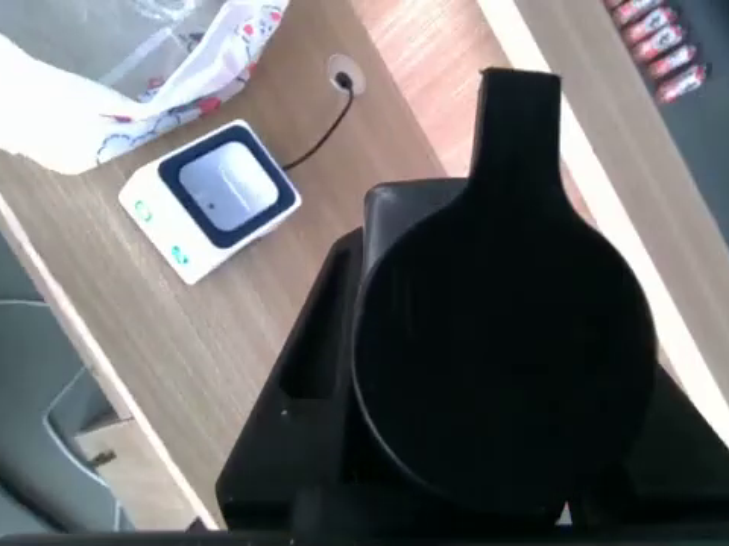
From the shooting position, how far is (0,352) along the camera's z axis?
786 mm

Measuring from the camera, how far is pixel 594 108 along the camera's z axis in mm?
311

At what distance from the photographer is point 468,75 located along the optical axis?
43.9 centimetres

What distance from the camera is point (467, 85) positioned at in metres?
0.446

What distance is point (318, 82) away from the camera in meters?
0.484

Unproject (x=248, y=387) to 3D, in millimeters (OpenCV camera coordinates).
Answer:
(-88, 87, 380)

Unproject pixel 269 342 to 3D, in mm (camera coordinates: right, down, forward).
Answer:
(-75, 55, 398)

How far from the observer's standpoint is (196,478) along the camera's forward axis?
34.5 cm

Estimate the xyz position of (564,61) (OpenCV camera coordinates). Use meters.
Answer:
(0.128, -0.136, 0.303)

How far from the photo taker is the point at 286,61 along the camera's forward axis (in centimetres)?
47.2

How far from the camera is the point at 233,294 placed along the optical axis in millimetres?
392

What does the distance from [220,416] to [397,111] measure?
0.345m

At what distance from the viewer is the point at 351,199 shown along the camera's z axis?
0.472 metres
